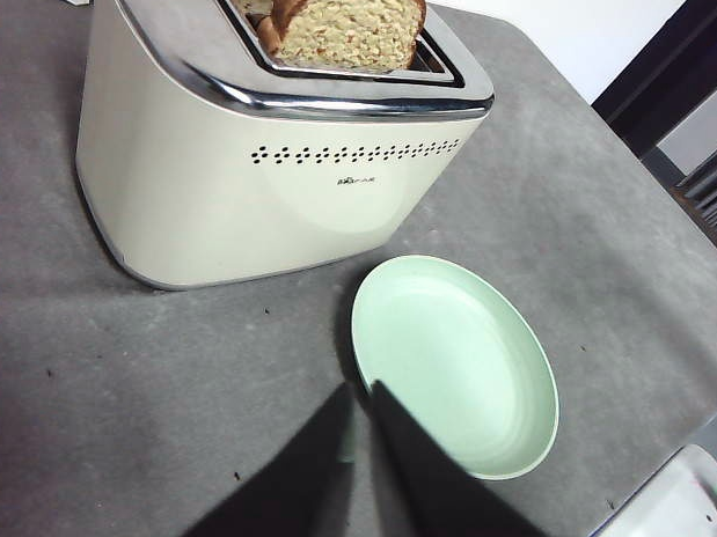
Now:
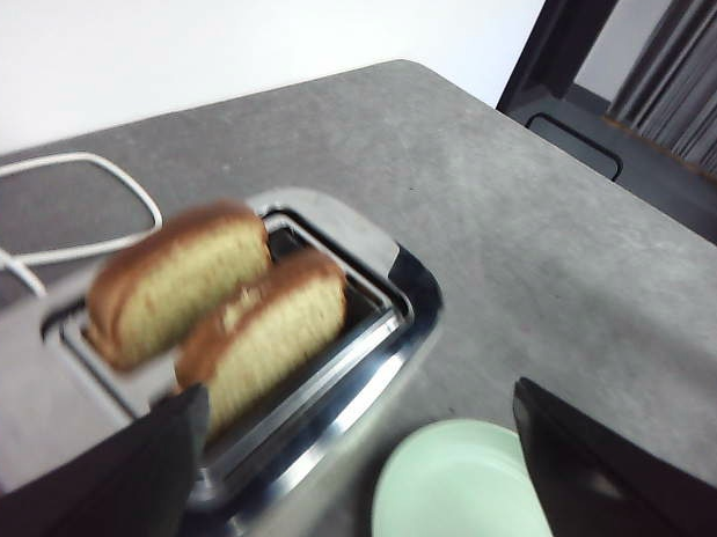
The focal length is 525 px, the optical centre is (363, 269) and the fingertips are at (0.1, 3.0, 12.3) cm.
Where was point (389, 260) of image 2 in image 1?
[460, 55]
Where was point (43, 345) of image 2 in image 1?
out of view
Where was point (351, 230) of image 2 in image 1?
[436, 25]
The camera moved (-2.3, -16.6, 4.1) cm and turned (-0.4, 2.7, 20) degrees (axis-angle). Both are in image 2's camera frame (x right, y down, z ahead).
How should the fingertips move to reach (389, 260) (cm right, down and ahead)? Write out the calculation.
Same point in image 1: (460, 55)
Lens distortion: small
Corrected for the turn = (460, 55) rotated by (0.4, -2.7, -20) degrees = (356, 36)
Disparity in y = 36 − 260 = -224 px
Pixels from centre = 36 − 269 = -233 px
Depth = (focal length × move down − pixels from centre × move ahead) / disparity = (525 × (-16.6) − (-233) × 4.1) / (-224) = (-8715 − (-955.3)) / (-224) = -7759.7 / (-224) = 34.6 cm
Right of the camera = (x − centre x) × depth / focal length = (389 − 363) × 34.6 / 525 = 1.7 cm
Down from the camera = (y − centre y) × depth / focal length = (260 − 269) × 34.6 / 525 = -0.6 cm
From the fingertips = (right, down, depth) − fingertips = (1.7, -0.6, 34.6) − (0.1, 3.0, 12.3) = (1.6, -3.6, 22.3) cm
Between the fingers? no
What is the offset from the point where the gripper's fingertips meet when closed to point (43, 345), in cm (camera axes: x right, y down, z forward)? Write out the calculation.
Same point in image 1: out of view, so can't triangulate
Depth ≈ 24.3 cm
Right of the camera = (x − centre x) × depth / focal length = (43 − 363) × 24.3 / 525 = -14.8 cm
Down from the camera = (y − centre y) × depth / focal length = (345 − 269) × 24.3 / 525 = 3.5 cm
From the fingertips = (right, down, depth) − fingertips = (-14.8, 3.5, 24.3) − (0.1, 3.0, 12.3) = (-14.9, 0.5, 12.0) cm
Between the fingers? no
